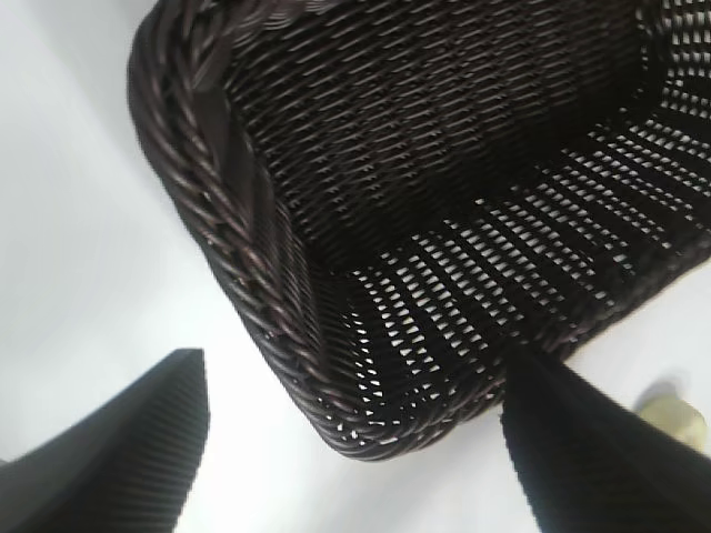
Q1. What's the as-the-crow-flies distance from the spot at pixel (238, 423) to the spot at pixel (28, 395) (inches)?
A1. ~4.5 in.

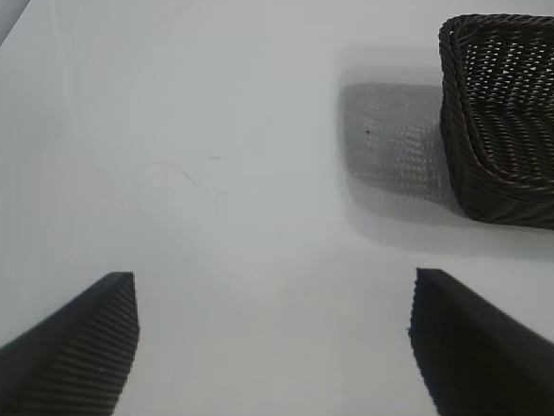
Q2. What's the as-the-crow-flies distance from the spot at pixel (423, 149) to the spot at pixel (202, 24) (inches)?
A2. ~11.8 in.

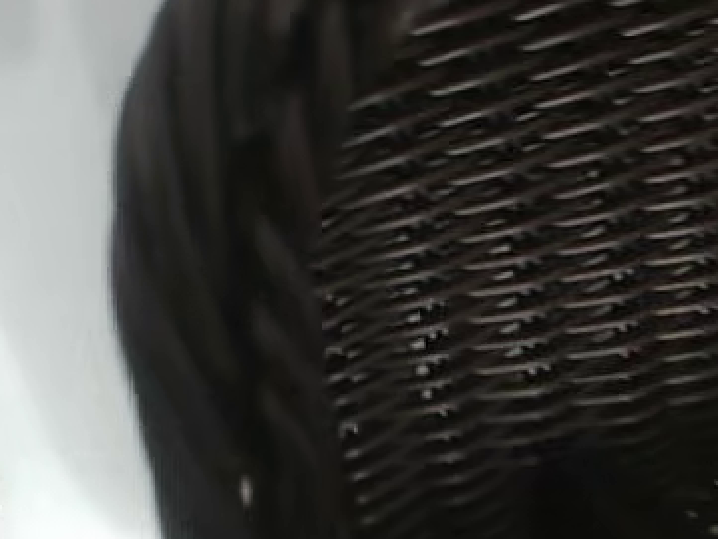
Q3. What's the as-the-crow-flies distance from the spot at pixel (587, 136) to the spot at pixel (661, 534) (inches)?
A3. ~5.7 in.

